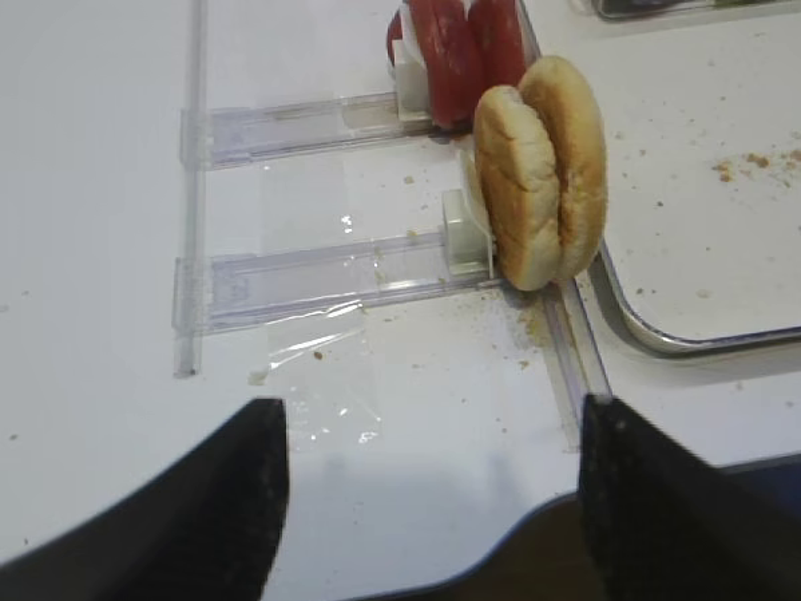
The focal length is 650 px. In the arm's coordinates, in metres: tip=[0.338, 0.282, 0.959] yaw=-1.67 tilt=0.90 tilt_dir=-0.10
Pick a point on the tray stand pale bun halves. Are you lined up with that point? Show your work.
Tray stand pale bun halves: at (535, 166)
Where the gripper would land, going straight down: (429, 565)
Offset right in the picture ≈ 0.040 m
Offset up in the picture ≈ 0.125 m
Picture right, in the arm's axes = (cos(yaw), sin(yaw)) = (cos(-1.67), sin(-1.67)) = (-0.099, -0.995)
Picture up, in the arm's axes = (-sin(yaw), cos(yaw)) = (0.995, -0.099)
Move = offset right × picture right + offset up × picture up = 0.040 × (-0.099, -0.995) + 0.125 × (0.995, -0.099) = (0.120, -0.052) m
New position = tip + move = (0.338, 0.282) + (0.120, -0.052) = (0.458, 0.230) m
Length of the move = √(0.120² + (-0.052)²) = 0.131 m
Lined up (within 0.02 m)? 0.131 ≥ 0.02, so no
